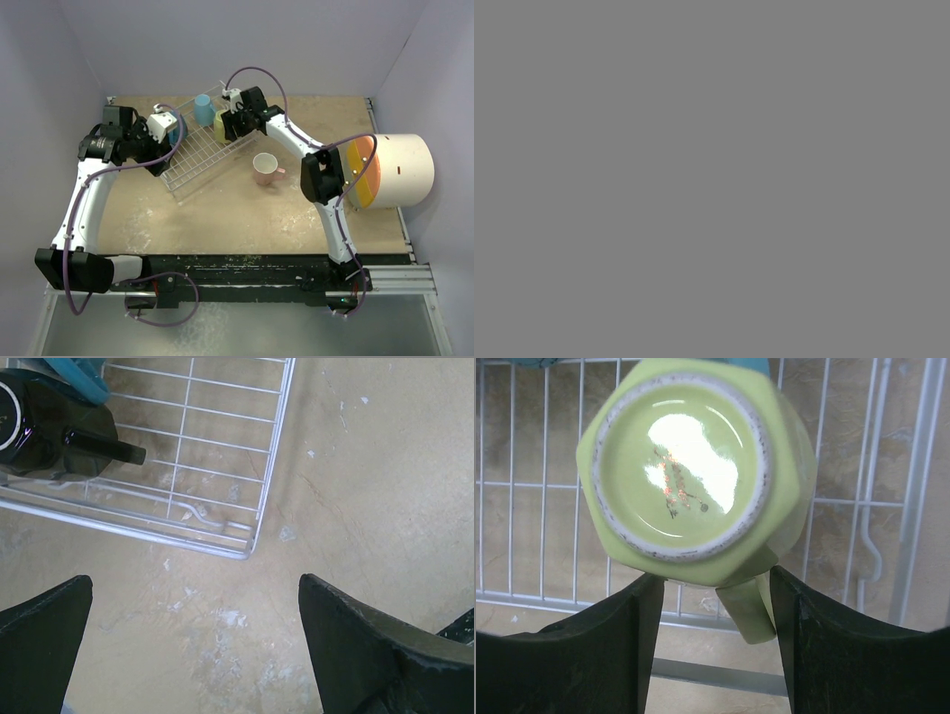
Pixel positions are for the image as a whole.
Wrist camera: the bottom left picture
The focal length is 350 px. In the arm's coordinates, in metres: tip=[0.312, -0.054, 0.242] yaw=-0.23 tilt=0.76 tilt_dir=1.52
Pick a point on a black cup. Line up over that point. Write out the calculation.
Black cup: pixel (29, 423)
Spot straight below the gripper: (220, 550)
Gap right in the image ≈ -0.123 m
Gap up in the image ≈ 0.082 m
Image right, in the arm's axes = (cos(yaw), sin(yaw)) = (cos(-0.23), sin(-0.23)) = (0.974, -0.228)
Image up, in the arm's axes = (-sin(yaw), cos(yaw)) = (0.228, 0.974)
Move = gap right * image right + gap up * image up = -0.123 * (0.974, -0.228) + 0.082 * (0.228, 0.974) = (-0.101, 0.108) m
Goal = tip + move = (0.312, -0.054) + (-0.101, 0.108) = (0.211, 0.054) m
Length of the move = sqrt((-0.101)^2 + 0.108^2) = 0.148 m
Lined up before the move (within 0.02 m)? 0.148 >= 0.02, so no
